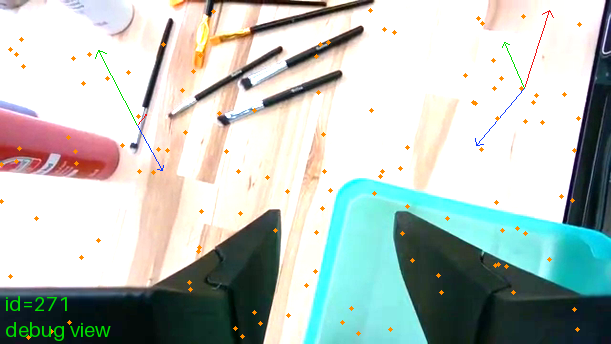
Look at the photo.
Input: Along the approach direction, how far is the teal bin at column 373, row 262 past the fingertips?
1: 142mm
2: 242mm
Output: 1
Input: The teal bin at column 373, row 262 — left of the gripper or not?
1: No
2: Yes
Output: 1
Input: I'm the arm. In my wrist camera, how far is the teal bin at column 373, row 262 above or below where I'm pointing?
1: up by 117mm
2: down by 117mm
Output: 2
